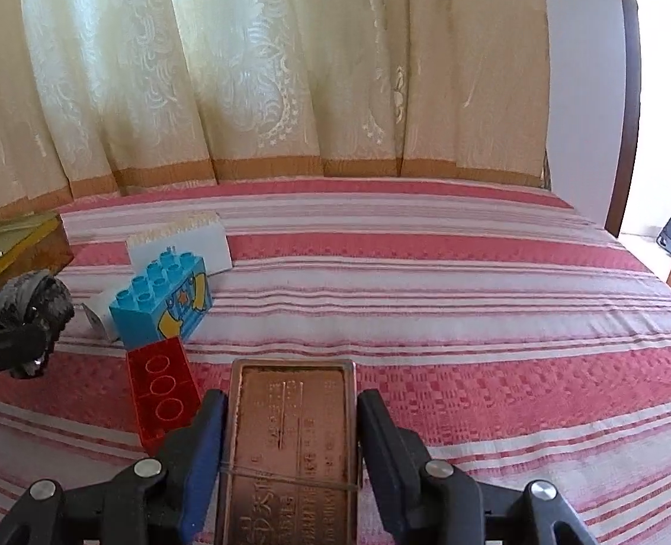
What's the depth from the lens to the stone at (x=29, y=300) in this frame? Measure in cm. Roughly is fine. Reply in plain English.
The stone at (x=29, y=300) sits 13cm from the camera.
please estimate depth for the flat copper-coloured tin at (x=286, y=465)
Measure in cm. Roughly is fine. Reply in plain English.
The estimated depth of the flat copper-coloured tin at (x=286, y=465) from the camera is 9cm.
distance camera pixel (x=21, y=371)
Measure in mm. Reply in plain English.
Along the camera's viewing axis, pixel (x=21, y=371) is 126mm out.
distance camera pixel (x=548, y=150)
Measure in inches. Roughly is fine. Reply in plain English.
The estimated depth of pixel (x=548, y=150) from the camera is 20in.
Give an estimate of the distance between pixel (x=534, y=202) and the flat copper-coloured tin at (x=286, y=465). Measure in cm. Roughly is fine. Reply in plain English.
Pixel (x=534, y=202) and the flat copper-coloured tin at (x=286, y=465) sit about 49cm from each other.
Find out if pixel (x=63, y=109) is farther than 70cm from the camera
no
